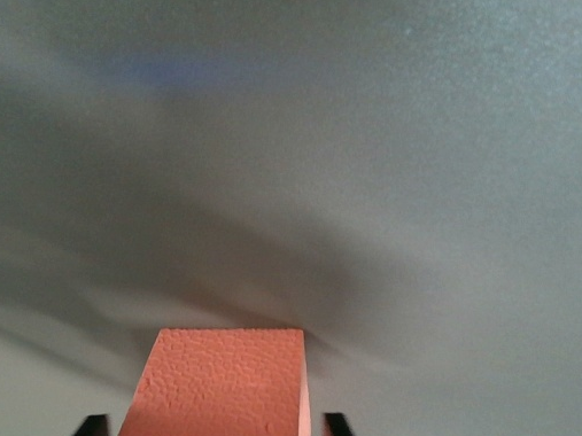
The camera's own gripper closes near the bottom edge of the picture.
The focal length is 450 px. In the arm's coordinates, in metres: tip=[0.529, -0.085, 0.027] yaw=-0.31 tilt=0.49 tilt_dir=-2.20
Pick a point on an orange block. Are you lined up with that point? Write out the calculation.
Orange block: pixel (222, 429)
Where the gripper would land: (217, 431)
Gap right in the image ≈ 0.006 m
Gap up in the image ≈ 0.023 m
Image right, in the arm's axes = (cos(yaw), sin(yaw)) = (cos(-0.31), sin(-0.31)) = (0.952, -0.305)
Image up, in the arm's axes = (-sin(yaw), cos(yaw)) = (0.305, 0.952)
Move = gap right * image right + gap up * image up = 0.006 * (0.952, -0.305) + 0.023 * (0.305, 0.952) = (0.013, 0.020) m
New position = tip + move = (0.529, -0.085) + (0.013, 0.020) = (0.542, -0.065) m
Length of the move = sqrt(0.013^2 + 0.020^2) = 0.024 m
Lined up (within 0.02 m)? 0.024 >= 0.02, so no
